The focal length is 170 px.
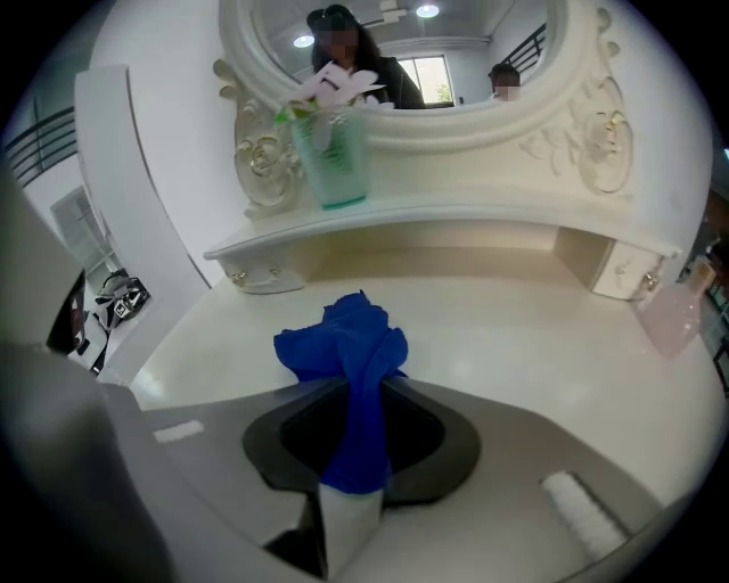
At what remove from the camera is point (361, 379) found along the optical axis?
98 mm

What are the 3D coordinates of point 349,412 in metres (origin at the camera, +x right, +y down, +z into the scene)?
(-0.010, 0.077, 0.095)

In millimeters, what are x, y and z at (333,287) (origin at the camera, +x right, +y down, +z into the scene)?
(-42, -4, 226)

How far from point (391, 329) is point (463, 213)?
0.355 ft

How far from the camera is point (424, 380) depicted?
0.378 ft

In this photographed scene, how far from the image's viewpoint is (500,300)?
0.151 meters

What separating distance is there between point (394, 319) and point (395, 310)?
12 mm

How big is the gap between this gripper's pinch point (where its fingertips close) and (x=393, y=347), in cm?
3.0

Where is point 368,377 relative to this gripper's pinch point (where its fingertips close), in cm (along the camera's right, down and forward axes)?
(0.9, 0.0, -0.9)

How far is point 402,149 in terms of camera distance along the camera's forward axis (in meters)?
0.172

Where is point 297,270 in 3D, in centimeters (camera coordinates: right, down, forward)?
(-9.1, -2.7, 22.2)

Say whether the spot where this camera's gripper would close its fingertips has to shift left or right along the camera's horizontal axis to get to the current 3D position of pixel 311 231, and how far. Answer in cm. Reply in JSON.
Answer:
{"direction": "left", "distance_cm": 4.5}

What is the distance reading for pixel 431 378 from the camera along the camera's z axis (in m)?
0.115

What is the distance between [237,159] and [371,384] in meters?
0.385

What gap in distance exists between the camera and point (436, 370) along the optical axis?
0.119 meters

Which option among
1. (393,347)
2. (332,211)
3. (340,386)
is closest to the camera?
(340,386)

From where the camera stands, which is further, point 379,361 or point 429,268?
point 429,268

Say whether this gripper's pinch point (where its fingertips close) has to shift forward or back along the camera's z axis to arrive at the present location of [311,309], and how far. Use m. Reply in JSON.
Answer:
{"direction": "forward", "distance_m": 0.096}

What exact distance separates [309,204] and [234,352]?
0.239m

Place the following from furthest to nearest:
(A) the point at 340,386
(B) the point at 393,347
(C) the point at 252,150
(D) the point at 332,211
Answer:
1. (C) the point at 252,150
2. (D) the point at 332,211
3. (B) the point at 393,347
4. (A) the point at 340,386

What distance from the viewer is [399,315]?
16.8cm

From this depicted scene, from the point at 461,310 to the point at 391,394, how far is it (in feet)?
0.369

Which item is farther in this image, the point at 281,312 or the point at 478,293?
the point at 281,312

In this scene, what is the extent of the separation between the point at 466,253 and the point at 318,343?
22.6 cm

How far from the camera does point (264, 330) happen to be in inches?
7.47

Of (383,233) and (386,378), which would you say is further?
(383,233)

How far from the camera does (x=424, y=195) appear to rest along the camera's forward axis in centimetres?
17.3
